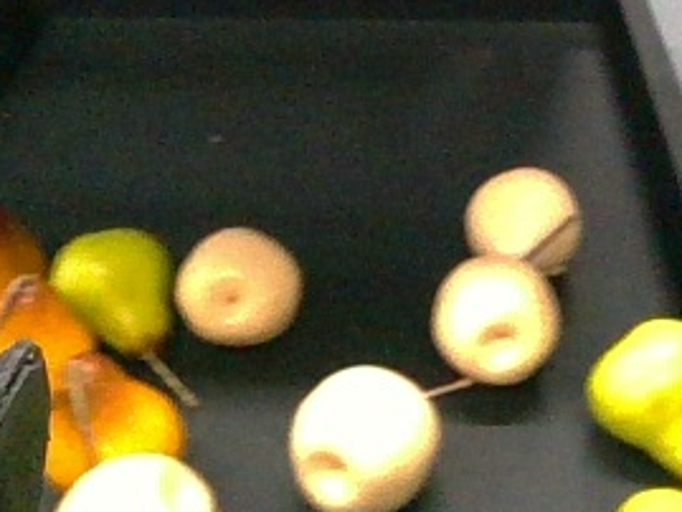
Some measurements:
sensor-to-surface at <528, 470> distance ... 58 centimeters.
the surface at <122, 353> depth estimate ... 65 centimeters.
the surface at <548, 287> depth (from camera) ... 64 centimeters.
